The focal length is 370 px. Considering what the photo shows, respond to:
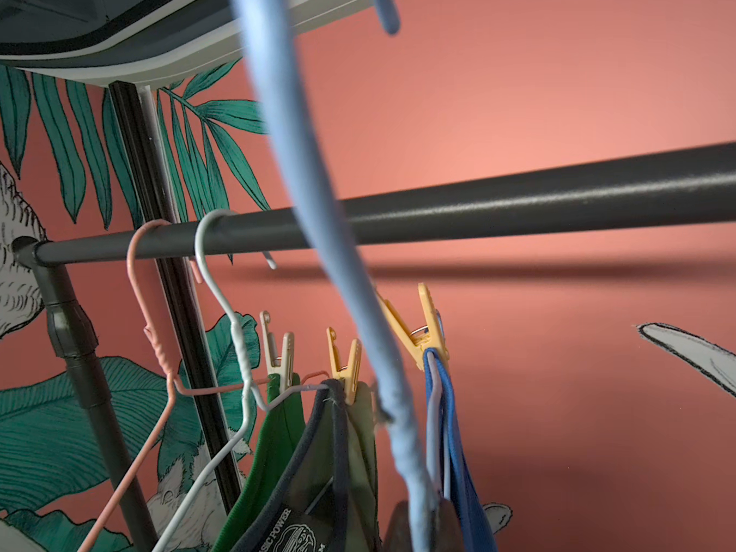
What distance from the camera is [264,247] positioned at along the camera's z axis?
19.7cm

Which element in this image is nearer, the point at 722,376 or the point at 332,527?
the point at 332,527

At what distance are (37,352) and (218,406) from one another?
298mm

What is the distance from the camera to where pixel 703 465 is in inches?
14.05

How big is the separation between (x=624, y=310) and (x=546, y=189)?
1.211 ft

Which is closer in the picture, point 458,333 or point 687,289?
point 687,289

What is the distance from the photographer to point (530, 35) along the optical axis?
1.292ft

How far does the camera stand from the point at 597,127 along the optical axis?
37.2 cm

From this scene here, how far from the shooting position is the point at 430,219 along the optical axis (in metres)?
0.133

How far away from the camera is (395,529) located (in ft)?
0.249

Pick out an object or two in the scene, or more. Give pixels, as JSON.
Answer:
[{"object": "pale pin", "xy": [275, 354]}, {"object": "tan pin", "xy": [350, 368]}, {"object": "orange pin", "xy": [423, 332]}]

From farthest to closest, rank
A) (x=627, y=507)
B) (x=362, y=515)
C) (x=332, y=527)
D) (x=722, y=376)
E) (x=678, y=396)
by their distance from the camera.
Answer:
(x=627, y=507)
(x=678, y=396)
(x=722, y=376)
(x=362, y=515)
(x=332, y=527)

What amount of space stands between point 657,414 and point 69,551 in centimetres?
87.2

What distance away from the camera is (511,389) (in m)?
0.466

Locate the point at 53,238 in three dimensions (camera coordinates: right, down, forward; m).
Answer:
(-0.464, -0.049, 0.626)

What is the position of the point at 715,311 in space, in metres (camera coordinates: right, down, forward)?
(0.365, 0.034, 0.336)

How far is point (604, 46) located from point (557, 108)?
0.065 m

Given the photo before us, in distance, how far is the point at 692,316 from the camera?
347 millimetres
